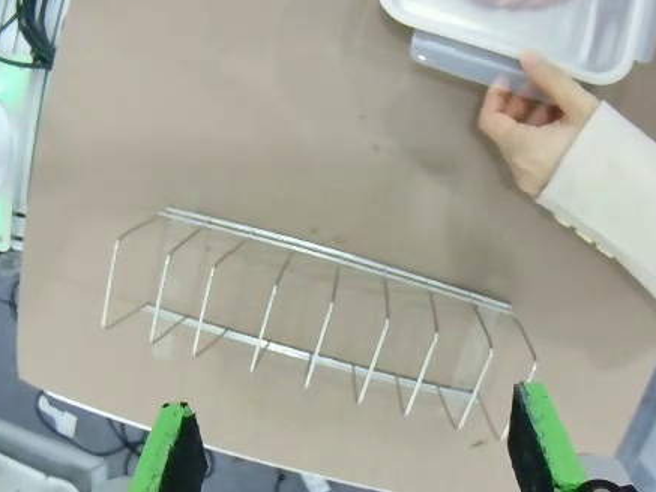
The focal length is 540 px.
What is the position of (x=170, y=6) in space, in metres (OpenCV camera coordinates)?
(-0.131, -0.197, 0.408)

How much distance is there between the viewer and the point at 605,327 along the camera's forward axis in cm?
43.3

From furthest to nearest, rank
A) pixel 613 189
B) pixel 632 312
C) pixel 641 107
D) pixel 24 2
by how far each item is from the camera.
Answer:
pixel 24 2
pixel 632 312
pixel 641 107
pixel 613 189

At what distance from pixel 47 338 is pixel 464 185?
1.325 ft

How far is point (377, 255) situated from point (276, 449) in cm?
20.2

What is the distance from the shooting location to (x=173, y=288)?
0.452 metres

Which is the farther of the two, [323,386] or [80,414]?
[80,414]

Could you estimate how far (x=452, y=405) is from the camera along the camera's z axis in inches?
17.94

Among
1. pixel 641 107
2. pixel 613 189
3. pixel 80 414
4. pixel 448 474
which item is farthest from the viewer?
pixel 80 414

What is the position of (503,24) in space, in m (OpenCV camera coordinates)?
(0.136, -0.178, 0.394)

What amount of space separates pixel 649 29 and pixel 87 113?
0.472m

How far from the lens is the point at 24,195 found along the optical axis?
22.99 inches

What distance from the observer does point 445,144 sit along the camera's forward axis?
41.6cm

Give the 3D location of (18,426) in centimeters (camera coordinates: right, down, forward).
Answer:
(-103.2, 57.1, 153.1)

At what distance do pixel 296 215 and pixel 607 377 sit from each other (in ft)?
1.028

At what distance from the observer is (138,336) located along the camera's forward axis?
46.3cm

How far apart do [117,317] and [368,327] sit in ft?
0.729

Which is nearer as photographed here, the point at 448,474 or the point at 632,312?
the point at 632,312

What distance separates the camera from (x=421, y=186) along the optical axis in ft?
1.389

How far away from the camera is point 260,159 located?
428 mm

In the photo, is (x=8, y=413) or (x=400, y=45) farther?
(x=8, y=413)

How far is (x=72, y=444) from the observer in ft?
5.012

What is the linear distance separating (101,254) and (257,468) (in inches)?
48.40
